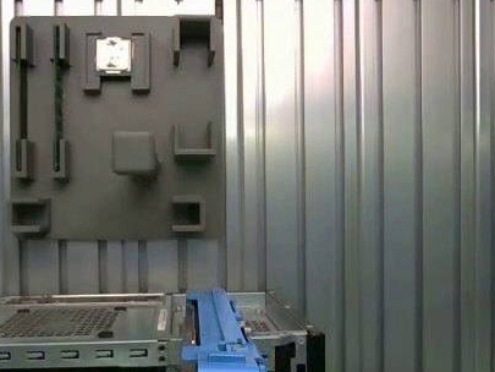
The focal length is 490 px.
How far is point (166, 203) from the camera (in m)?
0.47
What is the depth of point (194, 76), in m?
0.47
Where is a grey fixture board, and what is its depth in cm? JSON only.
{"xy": [133, 70], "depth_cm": 45.7}
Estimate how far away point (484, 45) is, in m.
0.48
